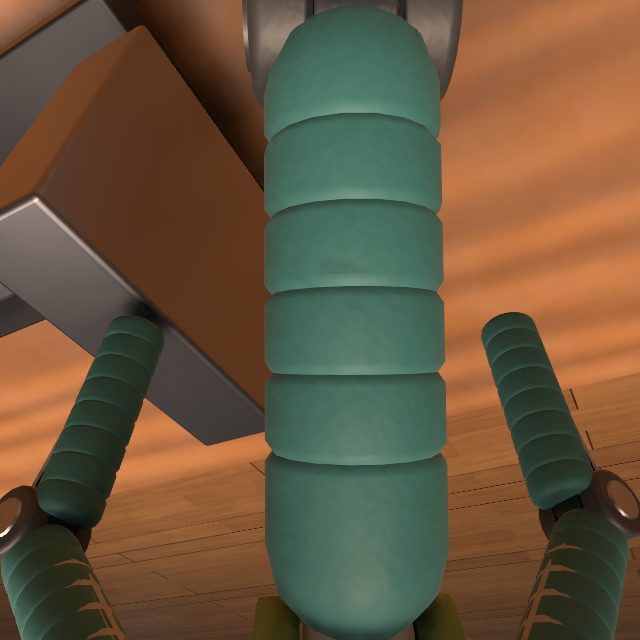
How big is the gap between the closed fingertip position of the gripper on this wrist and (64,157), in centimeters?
6.1

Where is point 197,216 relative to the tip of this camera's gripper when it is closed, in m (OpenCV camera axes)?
(-0.037, -0.014, 0.046)

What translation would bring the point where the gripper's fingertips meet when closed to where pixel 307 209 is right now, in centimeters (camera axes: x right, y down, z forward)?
(-0.1, 1.0, -9.0)

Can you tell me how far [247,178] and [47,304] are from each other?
0.308 feet

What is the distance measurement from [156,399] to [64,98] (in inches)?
3.56

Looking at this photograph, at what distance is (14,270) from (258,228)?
9.1 cm

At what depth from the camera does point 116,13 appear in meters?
0.21

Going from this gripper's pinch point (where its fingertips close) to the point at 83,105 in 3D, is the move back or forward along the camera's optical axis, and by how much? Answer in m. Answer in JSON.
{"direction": "forward", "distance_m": 0.018}

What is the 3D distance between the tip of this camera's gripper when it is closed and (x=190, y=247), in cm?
5.3

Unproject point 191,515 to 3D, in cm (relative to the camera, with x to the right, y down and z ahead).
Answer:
(-58.9, 89.7, 267.4)

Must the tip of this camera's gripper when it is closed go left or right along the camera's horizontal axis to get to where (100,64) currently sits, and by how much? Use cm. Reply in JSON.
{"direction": "left", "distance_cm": 6.4}

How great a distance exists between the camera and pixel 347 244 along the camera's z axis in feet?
0.13

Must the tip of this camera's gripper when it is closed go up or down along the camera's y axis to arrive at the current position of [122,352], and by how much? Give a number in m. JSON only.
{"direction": "down", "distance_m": 0.025}

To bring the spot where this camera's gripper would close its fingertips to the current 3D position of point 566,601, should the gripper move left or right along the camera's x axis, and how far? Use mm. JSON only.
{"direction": "right", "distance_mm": 41}

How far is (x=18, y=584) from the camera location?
101mm

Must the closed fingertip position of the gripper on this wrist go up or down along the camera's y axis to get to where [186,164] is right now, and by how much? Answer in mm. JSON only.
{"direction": "up", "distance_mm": 30}

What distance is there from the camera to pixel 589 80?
253mm

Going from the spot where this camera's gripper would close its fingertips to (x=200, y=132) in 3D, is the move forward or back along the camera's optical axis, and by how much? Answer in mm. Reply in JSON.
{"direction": "forward", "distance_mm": 63}

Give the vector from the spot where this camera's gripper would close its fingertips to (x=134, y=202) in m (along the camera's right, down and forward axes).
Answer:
(-0.047, -0.013, 0.020)

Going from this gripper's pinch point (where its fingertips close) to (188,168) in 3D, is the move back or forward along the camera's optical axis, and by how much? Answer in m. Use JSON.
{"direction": "forward", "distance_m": 0.049}
